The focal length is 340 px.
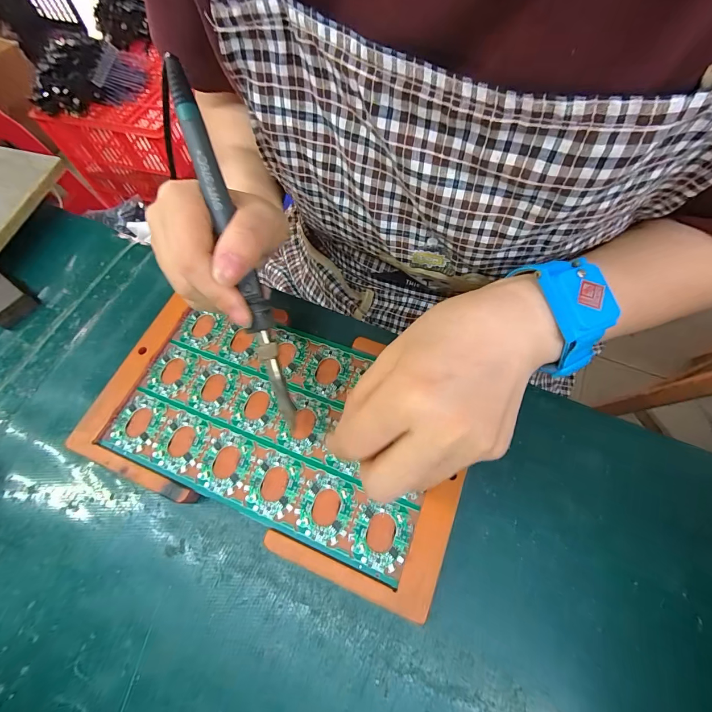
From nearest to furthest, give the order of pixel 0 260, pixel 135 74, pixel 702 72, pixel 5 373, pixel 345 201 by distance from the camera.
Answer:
pixel 702 72 < pixel 345 201 < pixel 5 373 < pixel 0 260 < pixel 135 74

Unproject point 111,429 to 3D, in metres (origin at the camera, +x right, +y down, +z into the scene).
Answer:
(-0.161, 0.048, 0.223)

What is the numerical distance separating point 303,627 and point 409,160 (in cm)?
24.8

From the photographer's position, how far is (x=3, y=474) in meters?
0.225

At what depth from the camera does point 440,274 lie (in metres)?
0.232

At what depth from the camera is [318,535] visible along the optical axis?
0.632 feet

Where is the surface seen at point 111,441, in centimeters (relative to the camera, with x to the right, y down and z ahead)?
(-15.8, 5.5, 22.0)

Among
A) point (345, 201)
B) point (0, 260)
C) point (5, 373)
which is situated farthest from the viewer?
point (0, 260)

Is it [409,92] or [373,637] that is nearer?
[409,92]

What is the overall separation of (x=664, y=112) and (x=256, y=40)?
17.6 cm

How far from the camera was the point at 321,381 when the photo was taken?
0.763 feet

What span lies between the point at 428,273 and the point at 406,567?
180 millimetres

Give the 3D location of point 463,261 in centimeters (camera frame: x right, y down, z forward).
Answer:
(6.6, -5.8, 21.1)

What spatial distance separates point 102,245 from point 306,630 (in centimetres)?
34.3

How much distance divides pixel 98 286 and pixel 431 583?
1.086 feet

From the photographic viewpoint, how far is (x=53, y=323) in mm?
274

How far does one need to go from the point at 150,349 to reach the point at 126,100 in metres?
1.137

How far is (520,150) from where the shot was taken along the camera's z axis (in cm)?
14.4

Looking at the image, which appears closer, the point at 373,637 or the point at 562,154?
the point at 562,154

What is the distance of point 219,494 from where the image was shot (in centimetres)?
20.5

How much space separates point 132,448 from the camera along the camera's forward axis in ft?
0.717

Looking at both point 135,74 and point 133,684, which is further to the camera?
point 135,74

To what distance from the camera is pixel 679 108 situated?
11.4cm
